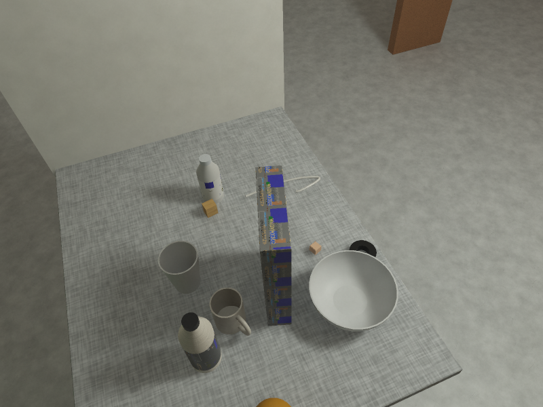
The bowl near (353, 290) or the box near (274, 244), farther from camera?
the bowl
When you look at this photo, can you tell me which of the two, the mug near (228, 306) or the point at (43, 349), is positioned farther away from the camera that took it?
the point at (43, 349)
Please tell me whether the point at (279, 207) or the point at (201, 157) is farther from the camera.
the point at (201, 157)
Tell me the distance from the camera to the point at (167, 57).
112 cm
Of the point at (218, 293) and the point at (251, 228), which has the smaller depth?
the point at (218, 293)
